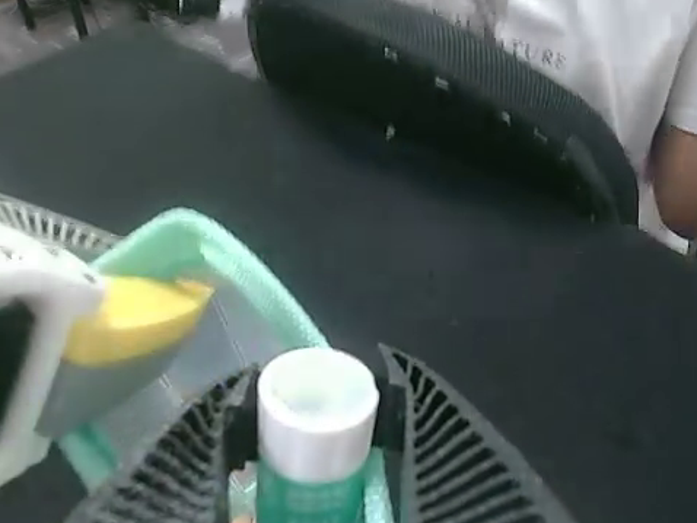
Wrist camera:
The point at (x=636, y=211) closer than 30cm to the lens? Return a boolean.
Answer:
False
How far is the point at (x=640, y=249) from me, looking through this camera? Reply in plain English.
Answer:
The camera is 45.2cm from the point at (x=640, y=249).
is the point at (x=675, y=268) nearer to camera compared to the point at (x=219, y=127)
Return a boolean.
Answer:
True
What distance separates the point at (x=216, y=121) from the camera? Reply in plain English.
Answer:
Close to 56.4cm.
distance camera the point at (x=228, y=150)
Reply in plain English.
Answer:
It's roughly 53.5cm from the lens.
What is the true 3D distance from the point at (x=675, y=268) to the point at (x=216, y=121)? Reply in plain English.
Answer:
Somewhere around 37.2cm.
how far is the point at (x=219, y=127) from the point at (x=228, y=150) in real life
Reply in plain English.
Answer:
Best guess: 3.3cm.
Looking at this photo, what's the depth of the point at (x=588, y=475)? Reply in plain English.
Answer:
33.5cm from the camera.
